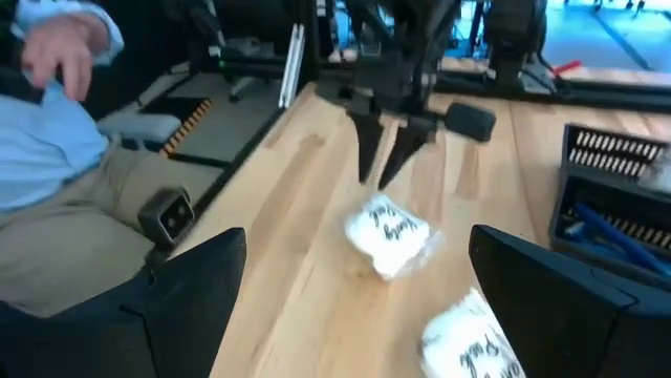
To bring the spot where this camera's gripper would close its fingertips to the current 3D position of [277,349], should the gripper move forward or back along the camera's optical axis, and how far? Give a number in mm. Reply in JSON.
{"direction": "forward", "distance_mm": 178}

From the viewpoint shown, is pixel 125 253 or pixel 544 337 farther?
pixel 125 253

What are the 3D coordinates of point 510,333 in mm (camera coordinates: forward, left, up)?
(89, -46, -38)

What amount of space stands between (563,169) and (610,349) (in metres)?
0.377

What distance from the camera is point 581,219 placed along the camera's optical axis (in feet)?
1.172

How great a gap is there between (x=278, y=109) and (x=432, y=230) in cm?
36.0

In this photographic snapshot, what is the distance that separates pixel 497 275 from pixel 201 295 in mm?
76

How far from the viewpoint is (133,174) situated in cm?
78.1

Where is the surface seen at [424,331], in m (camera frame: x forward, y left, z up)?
(0.277, -0.073, -0.117)

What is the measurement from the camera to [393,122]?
55.0 centimetres

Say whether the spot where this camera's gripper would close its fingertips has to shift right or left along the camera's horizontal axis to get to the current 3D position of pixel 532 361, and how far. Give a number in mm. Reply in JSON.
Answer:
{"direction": "right", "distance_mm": 37}

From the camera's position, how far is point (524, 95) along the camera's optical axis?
1.932 ft

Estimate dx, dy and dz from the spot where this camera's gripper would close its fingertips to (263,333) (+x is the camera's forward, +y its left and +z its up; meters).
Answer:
(0.189, 0.072, -0.109)

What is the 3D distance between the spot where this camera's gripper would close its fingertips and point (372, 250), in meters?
0.231

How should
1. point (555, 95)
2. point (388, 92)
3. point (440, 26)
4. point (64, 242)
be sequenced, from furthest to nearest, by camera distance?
1. point (64, 242)
2. point (555, 95)
3. point (440, 26)
4. point (388, 92)

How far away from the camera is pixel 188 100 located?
2566 millimetres

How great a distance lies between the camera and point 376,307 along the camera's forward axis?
314 mm

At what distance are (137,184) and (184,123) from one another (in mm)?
1678

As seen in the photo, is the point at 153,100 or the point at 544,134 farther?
the point at 153,100

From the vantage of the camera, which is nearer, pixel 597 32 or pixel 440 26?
pixel 440 26

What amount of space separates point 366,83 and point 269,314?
0.226m

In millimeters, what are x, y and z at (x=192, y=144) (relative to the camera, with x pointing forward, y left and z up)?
(2119, 877, 265)

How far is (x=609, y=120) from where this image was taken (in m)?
0.544

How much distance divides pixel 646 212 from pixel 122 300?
448mm

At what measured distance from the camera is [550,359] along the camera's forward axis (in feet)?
0.247

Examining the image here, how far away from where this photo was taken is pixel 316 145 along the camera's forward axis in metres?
0.520

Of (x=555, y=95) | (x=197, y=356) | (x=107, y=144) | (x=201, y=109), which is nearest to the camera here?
(x=197, y=356)
